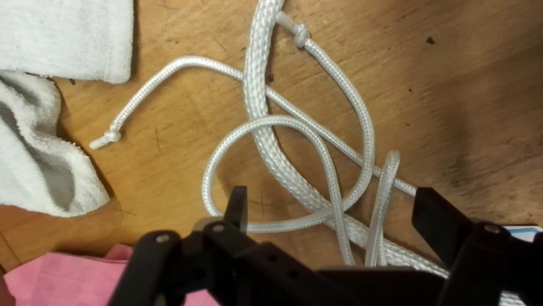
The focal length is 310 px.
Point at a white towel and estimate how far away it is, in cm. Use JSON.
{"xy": [49, 183], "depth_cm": 21.0}
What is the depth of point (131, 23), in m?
0.198
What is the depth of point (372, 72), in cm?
18.3
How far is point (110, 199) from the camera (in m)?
0.239
